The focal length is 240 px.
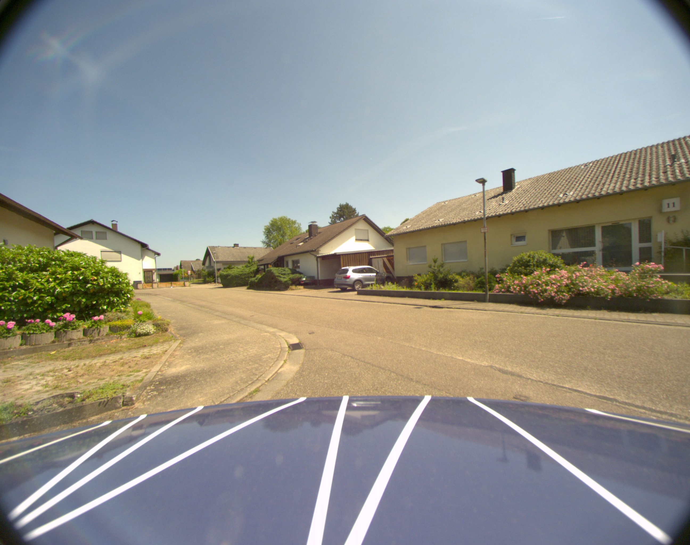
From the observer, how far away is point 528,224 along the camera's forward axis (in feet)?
38.7

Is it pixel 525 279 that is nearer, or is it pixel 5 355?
pixel 5 355

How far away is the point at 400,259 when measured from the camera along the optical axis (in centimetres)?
1815

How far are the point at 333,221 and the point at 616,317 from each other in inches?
2033

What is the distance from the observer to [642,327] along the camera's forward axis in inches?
226

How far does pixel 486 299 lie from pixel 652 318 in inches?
157

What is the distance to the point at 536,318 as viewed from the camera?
718cm

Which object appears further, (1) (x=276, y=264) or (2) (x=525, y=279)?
(1) (x=276, y=264)

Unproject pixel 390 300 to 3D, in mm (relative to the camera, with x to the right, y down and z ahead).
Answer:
(2253, 1248, 12228)

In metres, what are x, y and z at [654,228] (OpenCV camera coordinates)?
(11.25, -1.69, 8.84)

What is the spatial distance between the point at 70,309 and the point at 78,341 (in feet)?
2.67

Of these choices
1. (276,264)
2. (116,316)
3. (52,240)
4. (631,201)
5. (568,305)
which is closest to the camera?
(116,316)

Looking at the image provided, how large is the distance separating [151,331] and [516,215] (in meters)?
15.5

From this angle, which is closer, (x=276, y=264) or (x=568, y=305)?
(x=568, y=305)

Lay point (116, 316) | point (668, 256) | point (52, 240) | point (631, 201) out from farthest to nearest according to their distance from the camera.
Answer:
1. point (52, 240)
2. point (631, 201)
3. point (668, 256)
4. point (116, 316)

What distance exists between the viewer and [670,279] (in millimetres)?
7113

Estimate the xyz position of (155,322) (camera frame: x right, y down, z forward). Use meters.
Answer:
(-5.53, 1.38, 7.01)

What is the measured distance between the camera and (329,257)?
20.1 m

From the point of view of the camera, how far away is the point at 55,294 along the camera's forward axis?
5622 mm

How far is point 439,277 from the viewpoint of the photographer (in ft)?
42.3

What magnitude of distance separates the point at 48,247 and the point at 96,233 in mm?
26370

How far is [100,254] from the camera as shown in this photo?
3255 cm

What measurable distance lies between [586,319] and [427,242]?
1027cm
